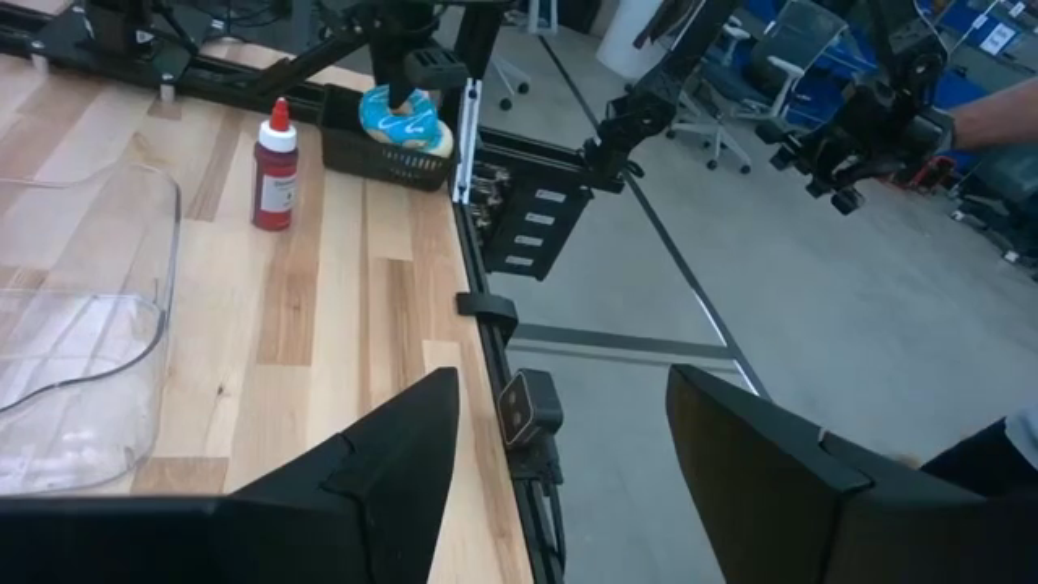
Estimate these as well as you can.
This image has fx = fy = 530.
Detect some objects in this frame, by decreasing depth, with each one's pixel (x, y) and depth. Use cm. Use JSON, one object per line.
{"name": "white trash can", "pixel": [617, 51], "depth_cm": 440.5}
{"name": "office chair", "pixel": [763, 90], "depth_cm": 357.0}
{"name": "black plastic basket", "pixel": [347, 148], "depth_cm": 56.5}
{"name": "red glue bottle", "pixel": [276, 150], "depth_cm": 43.0}
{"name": "clear plastic bin", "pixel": [88, 266], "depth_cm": 38.3}

